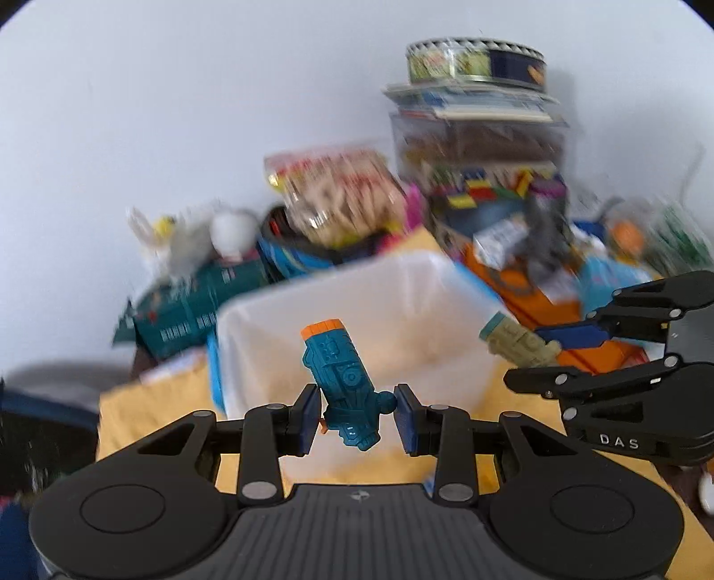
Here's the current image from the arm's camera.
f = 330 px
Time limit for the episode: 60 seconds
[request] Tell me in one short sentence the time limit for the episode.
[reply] The time limit for the episode is 60 seconds.
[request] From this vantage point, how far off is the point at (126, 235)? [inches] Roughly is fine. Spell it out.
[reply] Twenty-two inches
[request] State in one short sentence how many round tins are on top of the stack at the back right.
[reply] There is one round tin on top of the stack.
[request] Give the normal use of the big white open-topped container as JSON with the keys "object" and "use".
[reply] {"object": "white open-topped container", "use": "holding and storing items"}
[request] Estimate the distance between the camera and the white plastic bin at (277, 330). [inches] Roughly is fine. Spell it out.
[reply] Fifteen inches
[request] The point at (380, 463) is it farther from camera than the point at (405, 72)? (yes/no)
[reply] No
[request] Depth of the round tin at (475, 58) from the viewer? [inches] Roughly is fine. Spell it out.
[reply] Fourteen inches
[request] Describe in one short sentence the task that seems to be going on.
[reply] Robot grippers seem to be placing small toys into a white bin.
